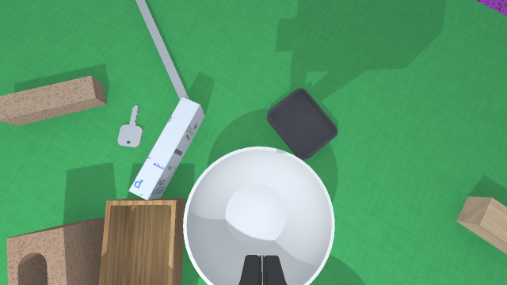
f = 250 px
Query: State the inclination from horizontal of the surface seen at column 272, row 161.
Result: Around 61 degrees.
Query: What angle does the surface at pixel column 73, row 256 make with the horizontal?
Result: Around 90 degrees.
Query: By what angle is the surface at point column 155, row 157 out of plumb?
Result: Around 90 degrees.
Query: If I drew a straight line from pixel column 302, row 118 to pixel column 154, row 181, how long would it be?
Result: Around 18 centimetres.
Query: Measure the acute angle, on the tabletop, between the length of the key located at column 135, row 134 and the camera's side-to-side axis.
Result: Around 83 degrees.
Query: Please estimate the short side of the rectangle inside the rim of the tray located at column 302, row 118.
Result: Around 5 centimetres.
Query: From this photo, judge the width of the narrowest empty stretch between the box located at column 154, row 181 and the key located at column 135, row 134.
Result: Around 3 centimetres.
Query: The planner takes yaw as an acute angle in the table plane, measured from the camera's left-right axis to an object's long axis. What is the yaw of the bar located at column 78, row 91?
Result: Around 16 degrees.
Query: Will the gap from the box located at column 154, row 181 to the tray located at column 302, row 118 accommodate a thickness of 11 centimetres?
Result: No.
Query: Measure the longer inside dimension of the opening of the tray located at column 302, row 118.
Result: Around 7 centimetres.
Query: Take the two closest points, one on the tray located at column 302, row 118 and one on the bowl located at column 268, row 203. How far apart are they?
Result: Around 3 centimetres.
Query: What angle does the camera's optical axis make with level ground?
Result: Around 80 degrees.
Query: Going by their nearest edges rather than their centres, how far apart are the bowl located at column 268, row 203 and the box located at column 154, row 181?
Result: Around 4 centimetres.
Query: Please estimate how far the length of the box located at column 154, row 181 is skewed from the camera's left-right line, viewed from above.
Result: Around 64 degrees.
